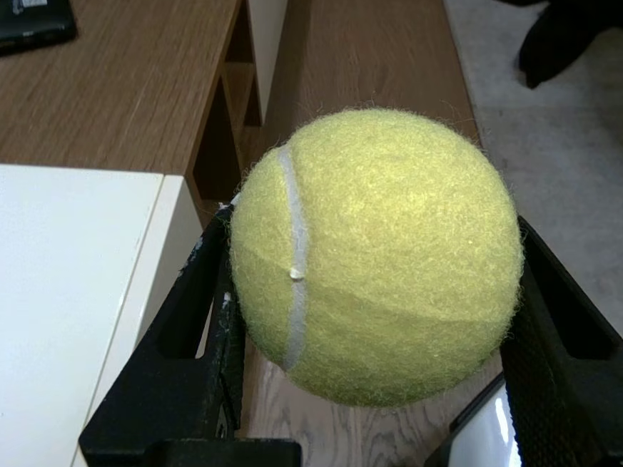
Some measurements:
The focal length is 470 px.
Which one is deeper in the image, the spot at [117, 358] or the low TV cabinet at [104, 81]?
The low TV cabinet at [104, 81].
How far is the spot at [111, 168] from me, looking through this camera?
44.8 centimetres.
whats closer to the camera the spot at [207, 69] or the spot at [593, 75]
The spot at [207, 69].
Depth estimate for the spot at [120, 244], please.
40.2 centimetres.
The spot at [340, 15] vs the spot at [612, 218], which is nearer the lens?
The spot at [612, 218].
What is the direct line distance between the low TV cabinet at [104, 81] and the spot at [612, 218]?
91.7 centimetres.
